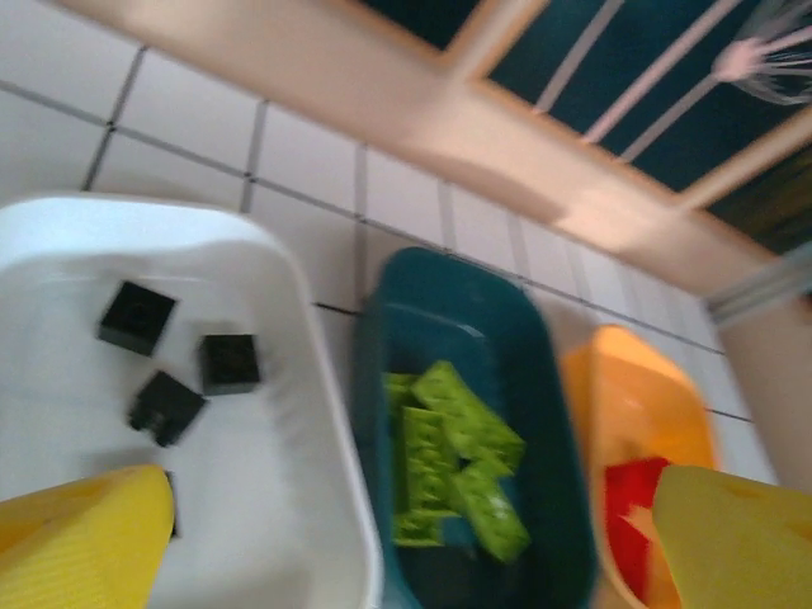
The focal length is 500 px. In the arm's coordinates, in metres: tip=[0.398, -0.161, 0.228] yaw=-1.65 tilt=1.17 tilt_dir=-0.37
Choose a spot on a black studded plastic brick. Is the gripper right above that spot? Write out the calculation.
Black studded plastic brick: at (133, 322)
Going straight down, the gripper lands at: (161, 593)
Error right in the image ≈ -0.053 m
Error up in the image ≈ 0.123 m
Image right, in the arm's axes = (cos(yaw), sin(yaw)) = (cos(-1.65), sin(-1.65)) = (-0.079, -0.997)
Image up, in the arm's axes = (-sin(yaw), cos(yaw)) = (0.997, -0.079)
Move = error right × image right + error up × image up = -0.053 × (-0.079, -0.997) + 0.123 × (0.997, -0.079) = (0.127, 0.043) m
Target = tip + move = (0.398, -0.161) + (0.127, 0.043) = (0.525, -0.118) m
Distance to move = √(0.127² + 0.043²) = 0.134 m
Lined up (within 0.02 m)? 0.134 ≥ 0.02, so no
